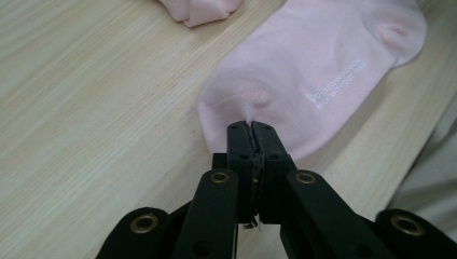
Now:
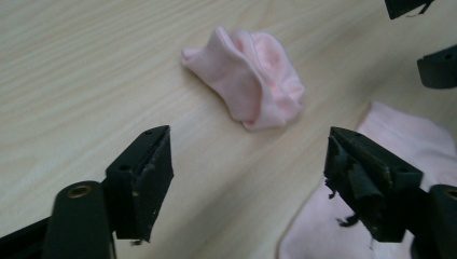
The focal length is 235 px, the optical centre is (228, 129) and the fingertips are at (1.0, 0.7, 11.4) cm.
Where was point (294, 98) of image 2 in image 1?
out of view
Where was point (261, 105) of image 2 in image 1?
out of view
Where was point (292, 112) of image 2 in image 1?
[233, 3]
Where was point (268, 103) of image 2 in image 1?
out of view
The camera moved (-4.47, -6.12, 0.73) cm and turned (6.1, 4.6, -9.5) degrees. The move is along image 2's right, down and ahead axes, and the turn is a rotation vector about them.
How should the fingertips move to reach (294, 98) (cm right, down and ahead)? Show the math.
Match in image 1: out of view, so can't triangulate
Depth ≈ 16.7 cm
Right of the camera = (x - centre x) × depth / focal length = (294 - 228) × 16.7 / 235 = 4.7 cm
Down from the camera = (y - centre y) × depth / focal length = (98 - 129) × 16.7 / 235 = -2.2 cm
From the fingertips = (right, down, depth) - fingertips = (4.7, -2.2, 16.7) - (1.0, 0.7, 11.4) = (3.7, -2.9, 5.3) cm
Is that point where the fingertips would close? no
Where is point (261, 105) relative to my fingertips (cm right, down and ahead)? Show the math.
Match in image 1: out of view, so can't triangulate
Depth ≈ 14.9 cm
Right of the camera = (x - centre x) × depth / focal length = (261 - 228) × 14.9 / 235 = 2.1 cm
Down from the camera = (y - centre y) × depth / focal length = (105 - 129) × 14.9 / 235 = -1.5 cm
From the fingertips = (right, down, depth) - fingertips = (2.1, -1.5, 14.9) - (1.0, 0.7, 11.4) = (1.1, -2.2, 3.5) cm
Is that point where the fingertips would close? no
